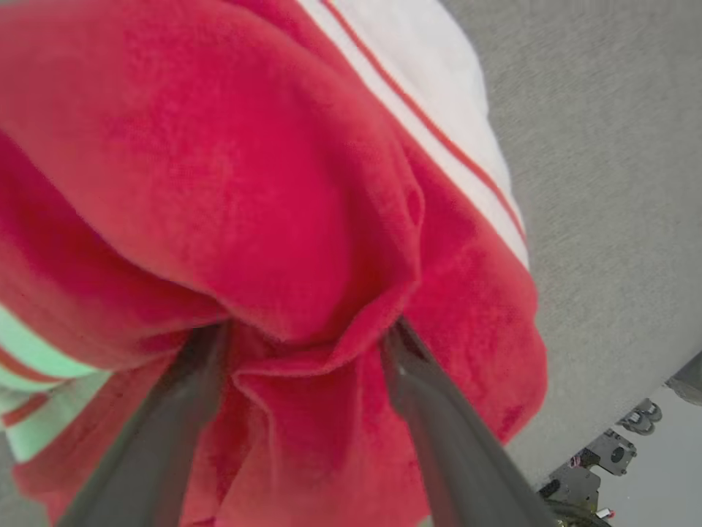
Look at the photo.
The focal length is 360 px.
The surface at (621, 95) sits 0.159 m from the camera.
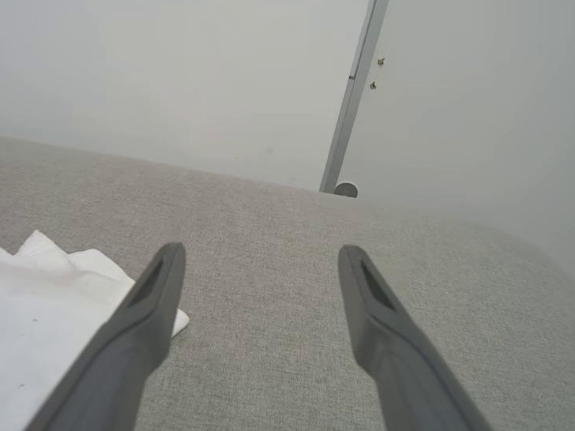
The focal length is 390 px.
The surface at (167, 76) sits 0.581 m from the camera.
